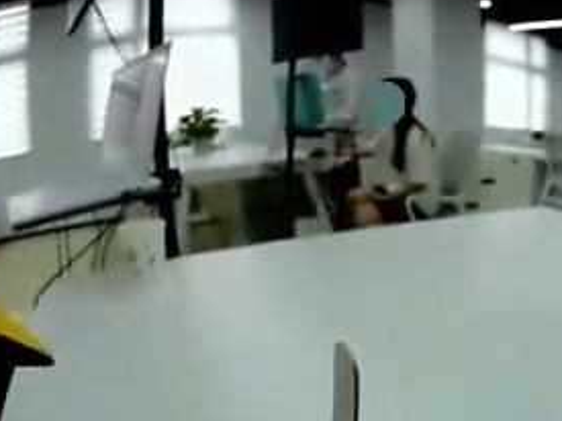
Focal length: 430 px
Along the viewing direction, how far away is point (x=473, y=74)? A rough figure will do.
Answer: Looks like 4.14 meters.
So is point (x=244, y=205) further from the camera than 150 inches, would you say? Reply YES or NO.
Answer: NO.
